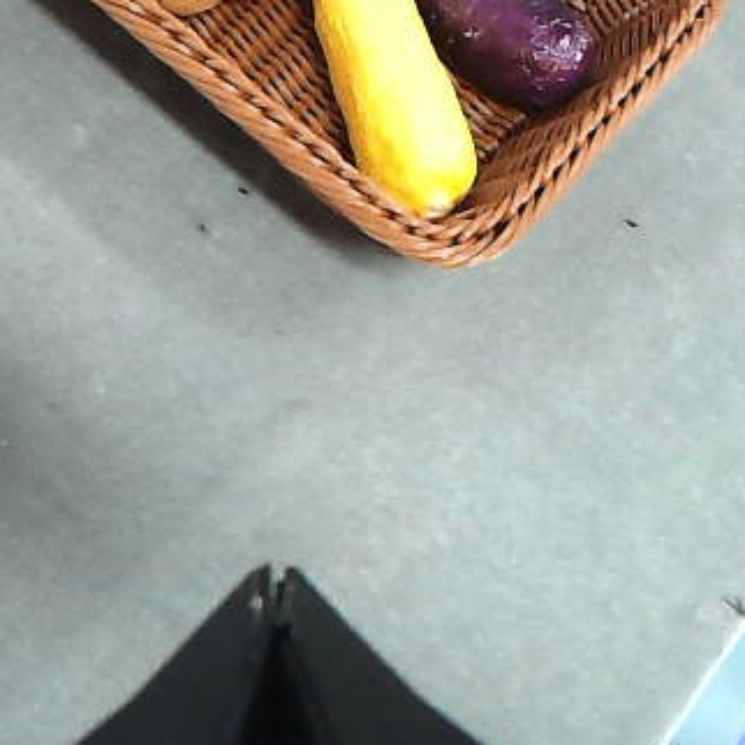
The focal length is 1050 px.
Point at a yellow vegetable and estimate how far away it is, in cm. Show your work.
Position in the image: (392, 86)
Opposite edges: (333, 87), (435, 55)
Size in the image = √((435 − 333)² + (87 − 55)²) = 107 px
Actual size ≈ 4.0 cm
Distance from the camera = focal length × actual size ÷ size in the image = 1050 × 4.0 ÷ 107 = 39.3 cm
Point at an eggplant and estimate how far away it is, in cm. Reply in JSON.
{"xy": [500, 28], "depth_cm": 41.2}
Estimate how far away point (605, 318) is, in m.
0.426
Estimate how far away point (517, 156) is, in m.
0.392
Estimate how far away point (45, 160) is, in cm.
41.7
